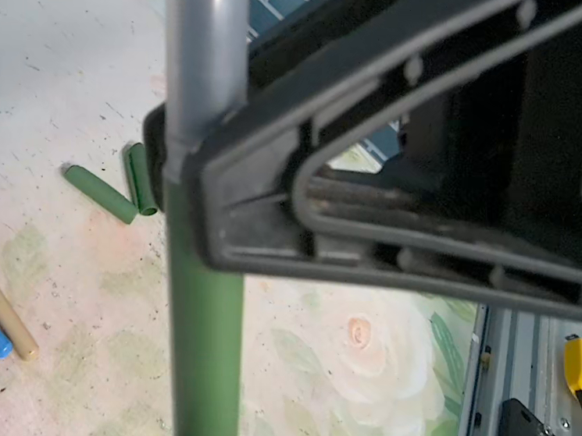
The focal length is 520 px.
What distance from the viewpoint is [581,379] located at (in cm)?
58.8

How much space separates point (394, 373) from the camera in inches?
18.31

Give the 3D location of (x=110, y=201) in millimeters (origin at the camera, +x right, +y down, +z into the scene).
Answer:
(-131, -11, 362)

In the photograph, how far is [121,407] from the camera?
0.311 m

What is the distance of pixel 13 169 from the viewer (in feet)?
1.087

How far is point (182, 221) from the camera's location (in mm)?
75

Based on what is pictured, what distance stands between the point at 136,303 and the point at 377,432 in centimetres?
20.5

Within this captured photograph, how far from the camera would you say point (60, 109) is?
37.5 cm

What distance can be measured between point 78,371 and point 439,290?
273mm

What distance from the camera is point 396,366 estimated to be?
1.539ft

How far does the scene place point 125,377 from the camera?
321mm

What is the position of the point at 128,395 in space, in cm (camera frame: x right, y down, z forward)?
(-10.0, 9.9, 31.8)
